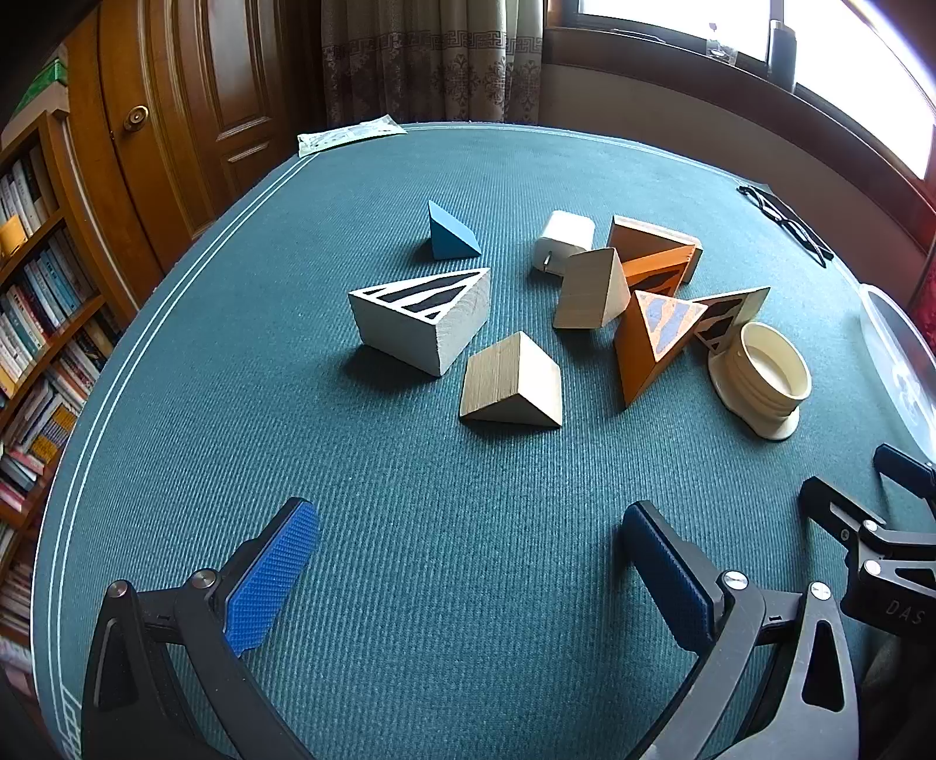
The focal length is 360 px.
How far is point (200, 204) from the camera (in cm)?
70.7
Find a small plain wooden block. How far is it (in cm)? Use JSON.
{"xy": [512, 381], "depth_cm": 12.2}
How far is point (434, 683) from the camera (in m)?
0.081
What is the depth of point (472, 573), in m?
0.102
